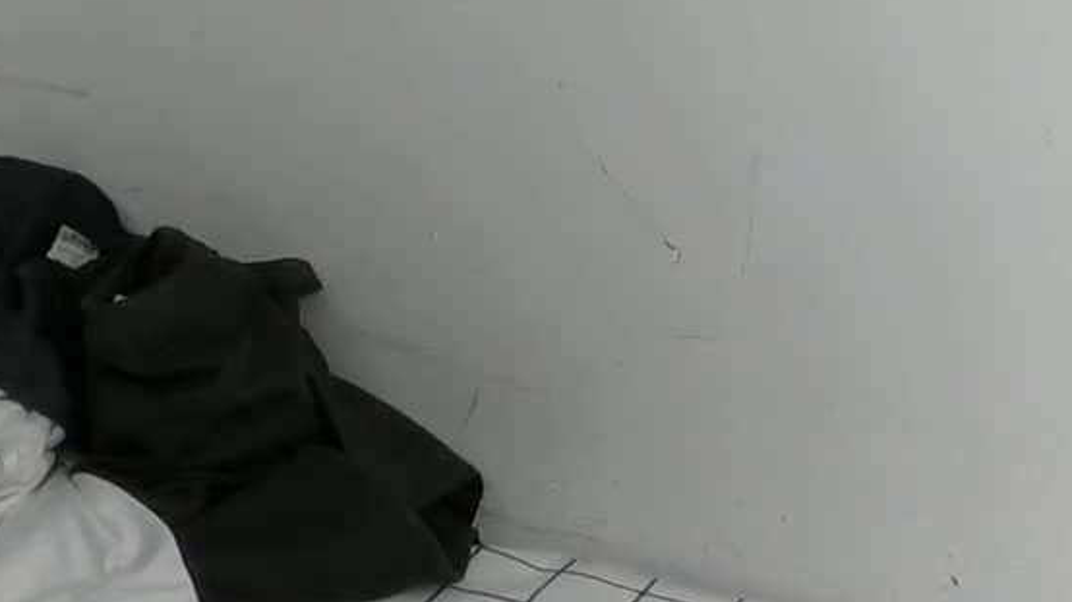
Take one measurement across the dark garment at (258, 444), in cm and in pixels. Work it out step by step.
True size ≈ 23.9 cm
Edges: (103, 254), (382, 596)
Apparent size = sqrt((382 - 103)^2 + (596 - 254)^2) = 441 px
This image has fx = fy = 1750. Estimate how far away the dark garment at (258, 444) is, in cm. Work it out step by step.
Depth = focal length * true size / apparent size = 1750 * 23.9 / 441 = 94.8 cm
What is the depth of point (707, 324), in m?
0.86
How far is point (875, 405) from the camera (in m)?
0.84
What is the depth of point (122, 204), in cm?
99.7
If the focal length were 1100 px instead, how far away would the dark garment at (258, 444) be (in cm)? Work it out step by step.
Depth = focal length * true size / apparent size = 1100 * 23.9 / 441 = 59.6 cm
